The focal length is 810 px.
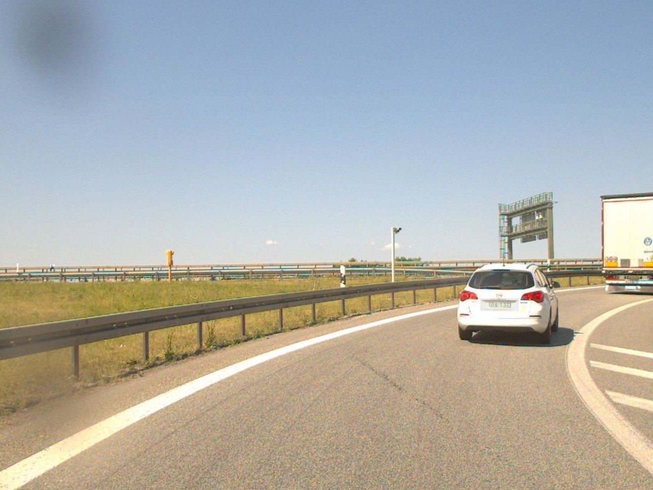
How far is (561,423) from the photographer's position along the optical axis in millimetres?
7861

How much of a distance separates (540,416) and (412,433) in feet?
5.61

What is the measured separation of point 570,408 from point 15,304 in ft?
66.4

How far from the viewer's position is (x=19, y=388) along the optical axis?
30.9 feet

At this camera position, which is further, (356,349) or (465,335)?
(465,335)

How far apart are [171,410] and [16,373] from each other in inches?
147

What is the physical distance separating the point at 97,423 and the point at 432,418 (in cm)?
319

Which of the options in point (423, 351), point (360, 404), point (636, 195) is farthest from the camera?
point (636, 195)

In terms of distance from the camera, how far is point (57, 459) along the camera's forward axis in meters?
6.04

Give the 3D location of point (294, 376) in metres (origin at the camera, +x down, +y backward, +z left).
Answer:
(1.65, -10.57, 0.42)

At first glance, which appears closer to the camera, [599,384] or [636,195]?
[599,384]

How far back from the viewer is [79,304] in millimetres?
25314

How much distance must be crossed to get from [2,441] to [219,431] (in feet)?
5.83

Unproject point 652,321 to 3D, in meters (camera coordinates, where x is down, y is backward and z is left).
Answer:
(1.88, -20.64, -8.45)

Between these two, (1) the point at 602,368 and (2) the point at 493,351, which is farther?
(2) the point at 493,351

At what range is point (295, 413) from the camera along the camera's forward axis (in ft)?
26.5

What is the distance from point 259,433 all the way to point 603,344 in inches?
394

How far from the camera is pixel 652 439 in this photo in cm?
714

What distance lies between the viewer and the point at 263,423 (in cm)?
742

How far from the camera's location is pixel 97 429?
7.15m

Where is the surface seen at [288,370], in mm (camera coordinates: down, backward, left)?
(1657, -11168, 519)

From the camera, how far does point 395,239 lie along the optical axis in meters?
30.3

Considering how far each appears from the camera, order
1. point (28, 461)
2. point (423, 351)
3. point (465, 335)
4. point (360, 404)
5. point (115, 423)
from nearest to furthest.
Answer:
point (28, 461) < point (115, 423) < point (360, 404) < point (423, 351) < point (465, 335)
